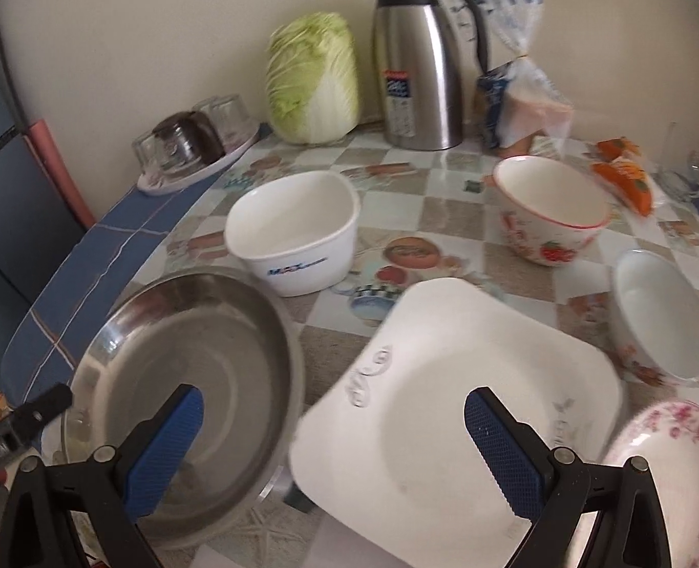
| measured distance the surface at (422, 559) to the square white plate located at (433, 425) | 0.08 m. |
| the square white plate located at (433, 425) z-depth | 0.17 m. |
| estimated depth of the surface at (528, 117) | 0.30 m. |
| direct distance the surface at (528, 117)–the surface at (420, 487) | 0.40 m. |
